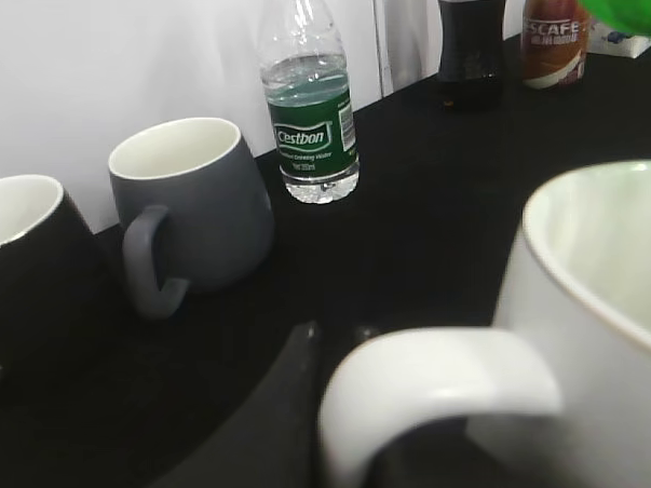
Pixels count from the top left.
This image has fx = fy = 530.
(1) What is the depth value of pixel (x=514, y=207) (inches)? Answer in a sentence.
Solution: The camera sees pixel (x=514, y=207) at a depth of 13.1 in.
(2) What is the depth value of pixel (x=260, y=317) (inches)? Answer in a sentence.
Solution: The camera sees pixel (x=260, y=317) at a depth of 11.3 in.
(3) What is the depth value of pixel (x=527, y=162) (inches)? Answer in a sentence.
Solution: The camera sees pixel (x=527, y=162) at a depth of 14.7 in.
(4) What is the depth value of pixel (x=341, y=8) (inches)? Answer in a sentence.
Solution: The camera sees pixel (x=341, y=8) at a depth of 17.3 in.
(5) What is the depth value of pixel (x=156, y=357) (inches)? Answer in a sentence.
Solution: The camera sees pixel (x=156, y=357) at a depth of 10.8 in.
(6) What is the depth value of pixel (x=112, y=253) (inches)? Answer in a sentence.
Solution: The camera sees pixel (x=112, y=253) at a depth of 14.1 in.
